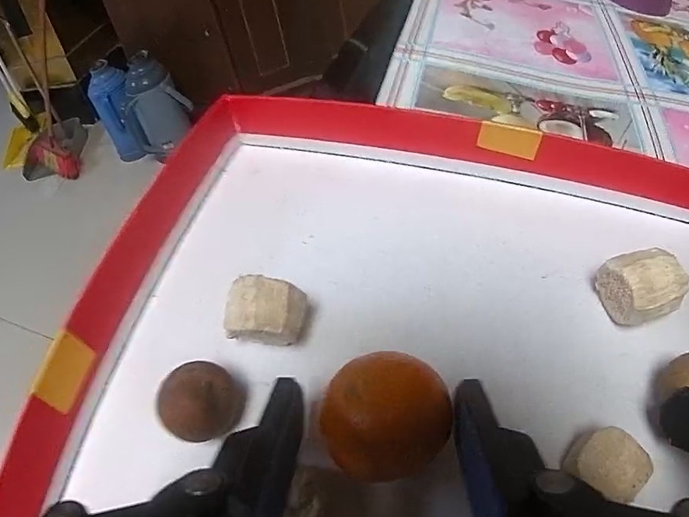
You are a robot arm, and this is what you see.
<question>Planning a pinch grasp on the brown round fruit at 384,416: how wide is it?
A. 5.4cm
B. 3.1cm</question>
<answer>B.</answer>
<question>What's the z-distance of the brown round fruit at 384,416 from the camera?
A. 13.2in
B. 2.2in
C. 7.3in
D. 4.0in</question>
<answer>D.</answer>
